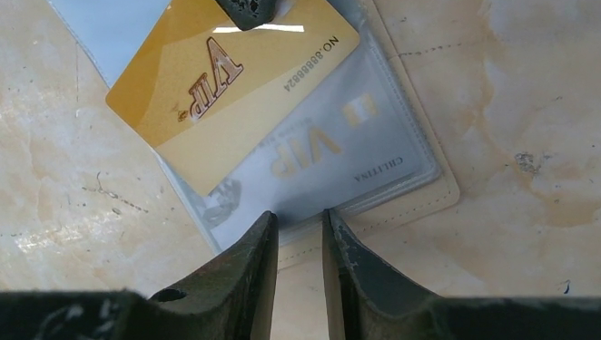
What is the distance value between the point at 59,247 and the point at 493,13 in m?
0.21

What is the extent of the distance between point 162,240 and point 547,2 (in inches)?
6.98

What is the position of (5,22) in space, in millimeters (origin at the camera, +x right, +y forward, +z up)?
(-118, 158, 60)

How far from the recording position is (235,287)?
0.254 feet

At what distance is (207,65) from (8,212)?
0.13 metres

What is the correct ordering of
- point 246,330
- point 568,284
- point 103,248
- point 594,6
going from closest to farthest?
point 246,330 → point 594,6 → point 568,284 → point 103,248

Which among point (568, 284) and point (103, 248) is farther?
point (103, 248)

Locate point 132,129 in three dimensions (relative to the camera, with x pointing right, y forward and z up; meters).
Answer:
(-0.070, 0.164, 0.017)

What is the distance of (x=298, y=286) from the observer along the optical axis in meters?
0.18

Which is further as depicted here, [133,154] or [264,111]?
[133,154]

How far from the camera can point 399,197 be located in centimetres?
15.0

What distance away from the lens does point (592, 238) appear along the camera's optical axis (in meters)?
0.14

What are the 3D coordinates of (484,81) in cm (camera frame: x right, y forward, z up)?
(6.3, 13.3, 3.1)

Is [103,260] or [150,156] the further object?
[103,260]

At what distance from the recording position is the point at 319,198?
0.508 feet

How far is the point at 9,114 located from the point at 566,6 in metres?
0.22

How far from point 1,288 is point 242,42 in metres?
0.19

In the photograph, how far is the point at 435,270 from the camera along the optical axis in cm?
16.2

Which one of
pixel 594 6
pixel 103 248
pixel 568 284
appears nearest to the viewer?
pixel 594 6

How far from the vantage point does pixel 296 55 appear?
5.31 inches

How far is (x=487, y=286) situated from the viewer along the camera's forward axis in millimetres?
160

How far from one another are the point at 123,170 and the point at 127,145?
1.2 centimetres

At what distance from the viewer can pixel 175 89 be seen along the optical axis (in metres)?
0.14
